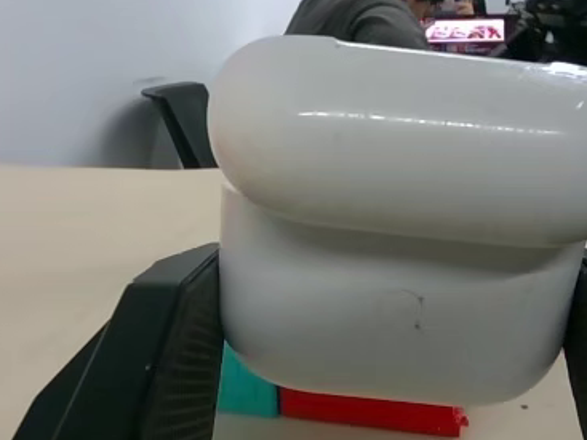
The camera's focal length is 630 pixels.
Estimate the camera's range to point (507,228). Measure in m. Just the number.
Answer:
0.074
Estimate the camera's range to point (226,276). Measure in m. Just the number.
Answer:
0.090
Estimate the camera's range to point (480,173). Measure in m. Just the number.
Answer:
0.071
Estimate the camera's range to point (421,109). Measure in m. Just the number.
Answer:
0.073
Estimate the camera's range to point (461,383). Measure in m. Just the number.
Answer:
0.085
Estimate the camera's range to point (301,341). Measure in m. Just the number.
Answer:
0.086
